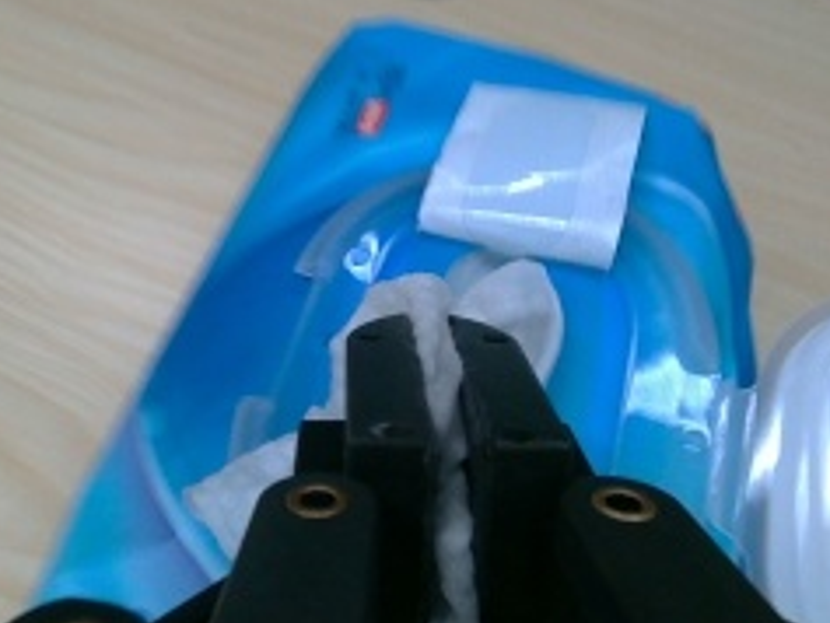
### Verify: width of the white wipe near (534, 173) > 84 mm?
No

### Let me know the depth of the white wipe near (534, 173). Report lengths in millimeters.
I'd say 156 mm.

